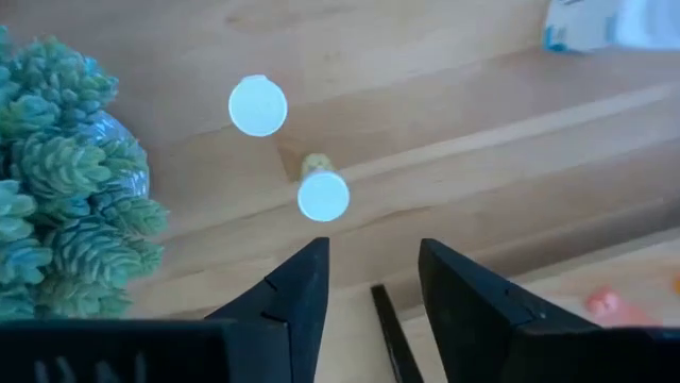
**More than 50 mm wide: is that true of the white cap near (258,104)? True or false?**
false

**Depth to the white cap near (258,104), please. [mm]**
about 156 mm

